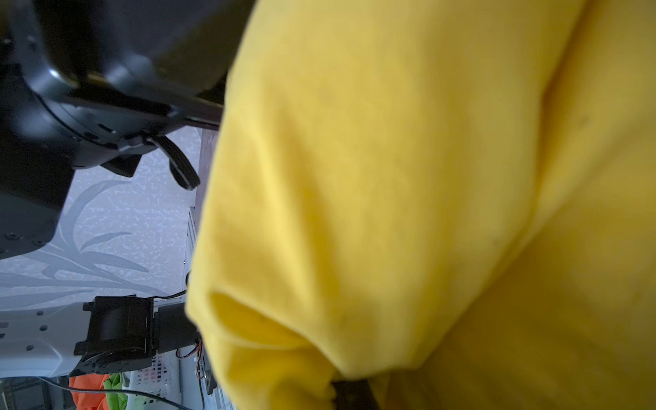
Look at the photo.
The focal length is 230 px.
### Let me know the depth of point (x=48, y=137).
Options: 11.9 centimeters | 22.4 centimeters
11.9 centimeters

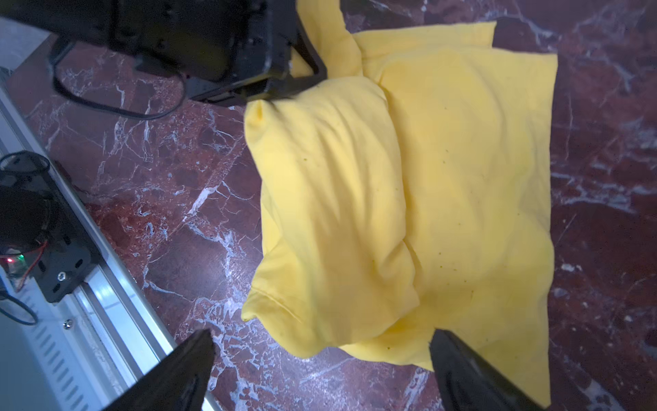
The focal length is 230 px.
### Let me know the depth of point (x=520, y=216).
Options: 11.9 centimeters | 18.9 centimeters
18.9 centimeters

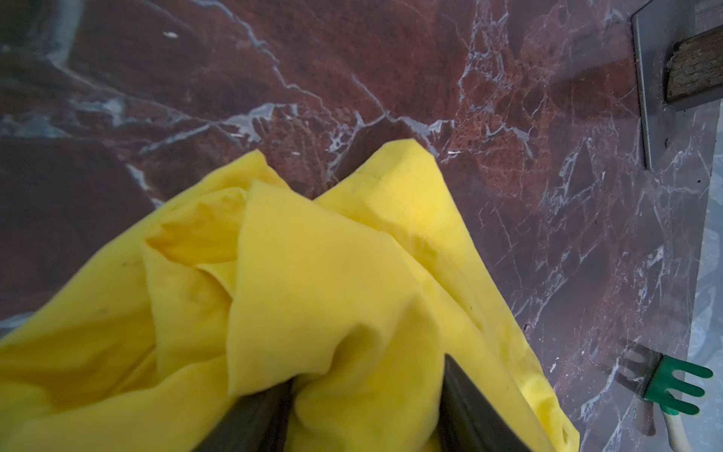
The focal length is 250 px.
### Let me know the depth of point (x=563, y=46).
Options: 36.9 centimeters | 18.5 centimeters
18.5 centimeters

